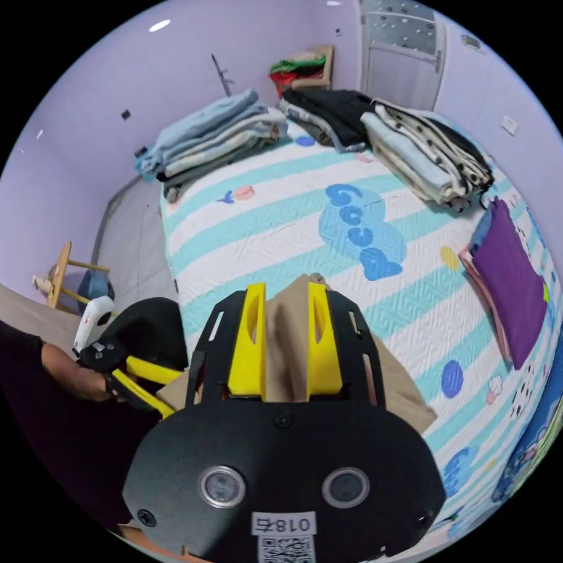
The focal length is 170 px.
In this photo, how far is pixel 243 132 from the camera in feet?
1.190

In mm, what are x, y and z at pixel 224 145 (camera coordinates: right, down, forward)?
(-151, -360, 368)

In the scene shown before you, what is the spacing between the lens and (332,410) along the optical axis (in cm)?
4.5

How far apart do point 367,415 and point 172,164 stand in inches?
22.23

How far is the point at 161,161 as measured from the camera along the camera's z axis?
0.332 m

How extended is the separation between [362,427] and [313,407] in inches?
0.70

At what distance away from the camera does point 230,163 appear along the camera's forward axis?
40.8 cm

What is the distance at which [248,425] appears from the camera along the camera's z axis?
0.137 feet

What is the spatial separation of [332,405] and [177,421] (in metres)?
0.052

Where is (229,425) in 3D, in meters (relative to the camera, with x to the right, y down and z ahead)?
(-0.016, 0.044, 0.041)

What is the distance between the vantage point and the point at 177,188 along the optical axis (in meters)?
0.390

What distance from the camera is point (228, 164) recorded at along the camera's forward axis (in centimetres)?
40.9

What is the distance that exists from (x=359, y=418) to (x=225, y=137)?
55.7 cm

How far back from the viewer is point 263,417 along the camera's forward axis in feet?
0.145

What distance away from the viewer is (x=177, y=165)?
0.352 meters

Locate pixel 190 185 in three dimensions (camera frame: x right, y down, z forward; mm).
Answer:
(-248, -262, 397)

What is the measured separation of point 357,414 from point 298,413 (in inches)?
0.77
